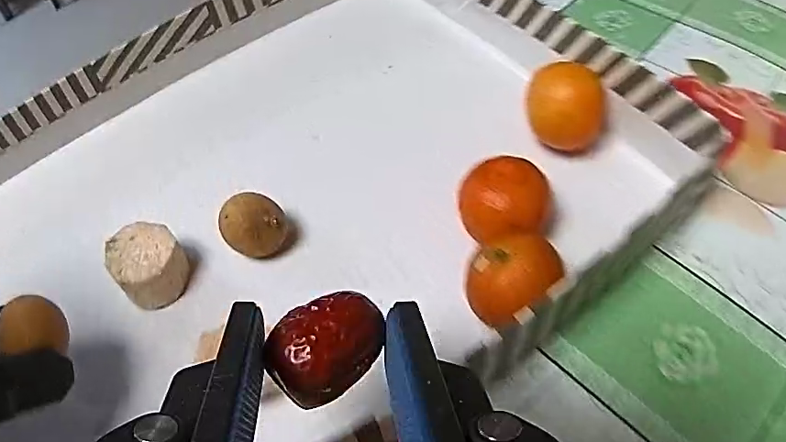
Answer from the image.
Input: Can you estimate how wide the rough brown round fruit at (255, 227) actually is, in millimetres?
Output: Probably around 27 millimetres.
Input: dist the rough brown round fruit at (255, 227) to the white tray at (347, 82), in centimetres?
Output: About 10.1 centimetres, straight-line.
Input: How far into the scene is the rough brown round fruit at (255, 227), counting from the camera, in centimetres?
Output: The depth is 20.2 centimetres.
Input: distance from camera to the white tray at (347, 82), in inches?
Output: 10.7 inches.
